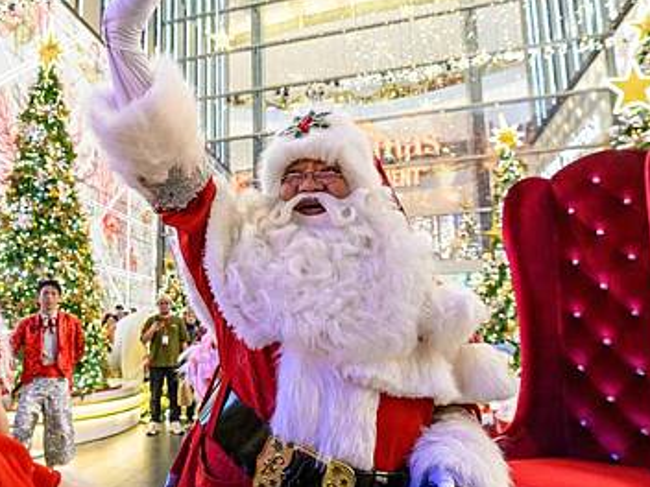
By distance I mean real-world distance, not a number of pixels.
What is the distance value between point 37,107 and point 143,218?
7070 mm

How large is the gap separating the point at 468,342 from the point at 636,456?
1.49 meters

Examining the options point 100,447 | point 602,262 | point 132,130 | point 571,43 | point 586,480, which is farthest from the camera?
point 571,43

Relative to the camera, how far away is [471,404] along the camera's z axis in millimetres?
1378

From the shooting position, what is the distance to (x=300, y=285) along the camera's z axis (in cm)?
114

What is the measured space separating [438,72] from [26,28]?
8.13 m

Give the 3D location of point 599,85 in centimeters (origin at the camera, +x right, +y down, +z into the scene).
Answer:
(580, -334, 1300)

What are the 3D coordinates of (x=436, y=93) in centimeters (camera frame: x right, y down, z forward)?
(263, -372, 1418)

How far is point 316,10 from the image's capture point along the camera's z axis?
15.3 m

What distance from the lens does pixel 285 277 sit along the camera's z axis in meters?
1.15

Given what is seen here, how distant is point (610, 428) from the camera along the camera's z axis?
244 cm

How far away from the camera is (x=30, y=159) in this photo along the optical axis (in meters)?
5.66

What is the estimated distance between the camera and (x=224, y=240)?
1.21m

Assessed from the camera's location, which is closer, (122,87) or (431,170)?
(122,87)

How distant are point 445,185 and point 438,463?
1310 cm

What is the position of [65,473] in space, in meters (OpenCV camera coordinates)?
(-1.04, 0.93, 1.80)

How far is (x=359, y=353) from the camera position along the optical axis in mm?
1119

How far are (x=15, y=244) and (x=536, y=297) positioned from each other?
5.31 m

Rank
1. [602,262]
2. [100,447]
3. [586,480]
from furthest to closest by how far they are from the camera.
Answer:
1. [100,447]
2. [602,262]
3. [586,480]

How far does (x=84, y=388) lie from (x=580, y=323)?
5.24 metres

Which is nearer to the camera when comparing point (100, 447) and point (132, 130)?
point (132, 130)

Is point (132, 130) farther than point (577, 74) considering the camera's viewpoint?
No

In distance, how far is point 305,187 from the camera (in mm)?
1353
